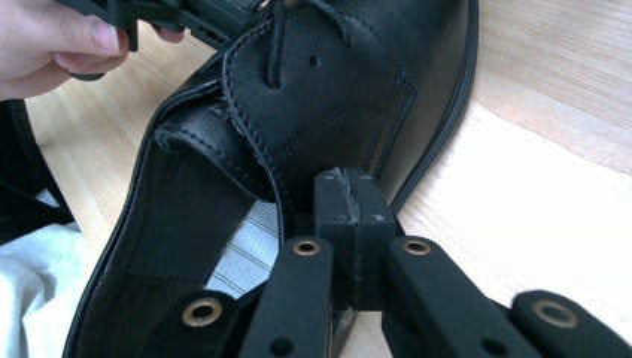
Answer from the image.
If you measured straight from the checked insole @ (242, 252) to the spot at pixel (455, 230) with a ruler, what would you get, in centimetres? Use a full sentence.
A straight line from the checked insole @ (242, 252) to the spot at pixel (455, 230) would be 11.8 centimetres long.
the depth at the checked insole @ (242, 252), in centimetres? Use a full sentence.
The distance between the lens and the checked insole @ (242, 252) is 19.2 centimetres.
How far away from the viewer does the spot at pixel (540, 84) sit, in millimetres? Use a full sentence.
The distance from the camera to the spot at pixel (540, 84) is 156 millimetres.
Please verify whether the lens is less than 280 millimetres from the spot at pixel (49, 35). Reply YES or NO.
YES.
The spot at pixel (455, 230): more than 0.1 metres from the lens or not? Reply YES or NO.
YES.
